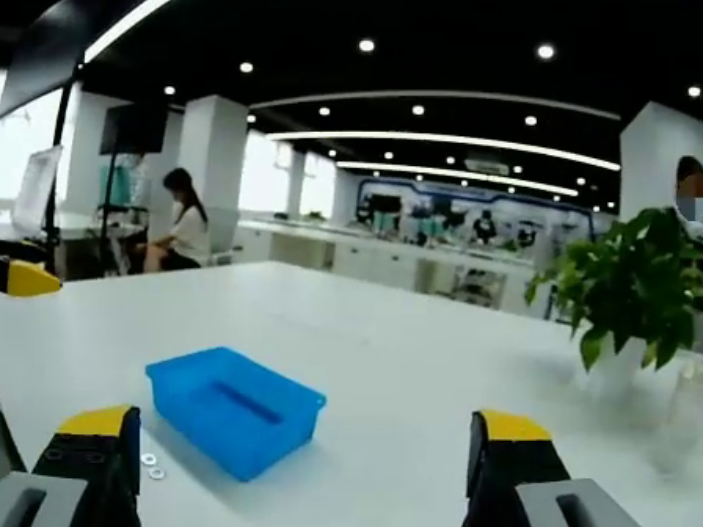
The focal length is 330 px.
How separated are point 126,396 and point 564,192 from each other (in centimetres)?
585.7

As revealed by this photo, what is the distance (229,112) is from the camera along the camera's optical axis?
3959 mm

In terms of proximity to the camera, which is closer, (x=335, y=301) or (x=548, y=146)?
(x=335, y=301)

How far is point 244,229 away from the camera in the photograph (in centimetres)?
345.5

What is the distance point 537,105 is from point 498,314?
363.1 cm

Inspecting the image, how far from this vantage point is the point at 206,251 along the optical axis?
2.241 metres

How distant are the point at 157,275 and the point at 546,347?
109.4 centimetres

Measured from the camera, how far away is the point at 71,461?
0.230 ft

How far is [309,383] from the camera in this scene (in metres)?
0.451

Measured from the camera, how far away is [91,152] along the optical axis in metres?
3.169

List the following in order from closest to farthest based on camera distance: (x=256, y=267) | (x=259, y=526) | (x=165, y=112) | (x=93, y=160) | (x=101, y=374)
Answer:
(x=259, y=526) < (x=101, y=374) < (x=256, y=267) < (x=165, y=112) < (x=93, y=160)

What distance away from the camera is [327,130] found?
498.2 centimetres

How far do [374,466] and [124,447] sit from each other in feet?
0.861

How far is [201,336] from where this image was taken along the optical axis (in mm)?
529

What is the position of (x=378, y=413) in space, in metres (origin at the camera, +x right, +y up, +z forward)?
(0.040, -0.193, 0.398)

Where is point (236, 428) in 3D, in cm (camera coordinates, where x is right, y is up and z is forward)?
(-11.7, -18.0, 30.8)

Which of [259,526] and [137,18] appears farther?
[137,18]

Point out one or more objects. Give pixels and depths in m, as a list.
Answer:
- washers (149, 458): 0.224 m
- container (237, 407): 0.351 m
